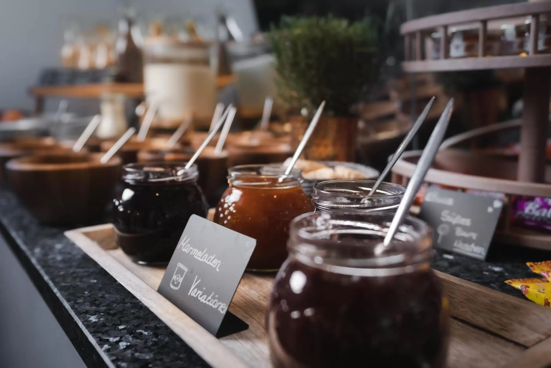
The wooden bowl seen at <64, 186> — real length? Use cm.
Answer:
~13.3 cm.
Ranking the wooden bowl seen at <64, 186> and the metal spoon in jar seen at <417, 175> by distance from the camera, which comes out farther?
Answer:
The wooden bowl.
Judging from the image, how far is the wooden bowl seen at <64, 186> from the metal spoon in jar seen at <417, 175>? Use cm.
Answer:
~51.1 cm.
